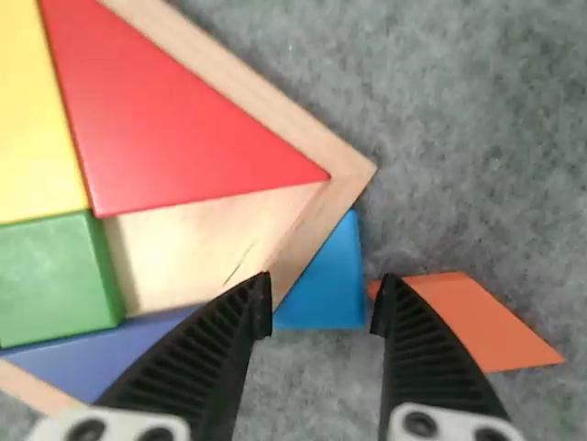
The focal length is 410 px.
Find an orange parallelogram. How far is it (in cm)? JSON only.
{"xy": [467, 317], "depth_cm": 13.5}
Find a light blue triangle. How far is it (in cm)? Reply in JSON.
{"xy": [326, 279], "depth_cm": 13.1}
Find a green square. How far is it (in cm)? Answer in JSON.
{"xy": [57, 277], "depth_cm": 12.2}
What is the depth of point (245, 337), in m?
0.11
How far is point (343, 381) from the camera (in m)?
0.14
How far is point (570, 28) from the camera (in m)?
0.13
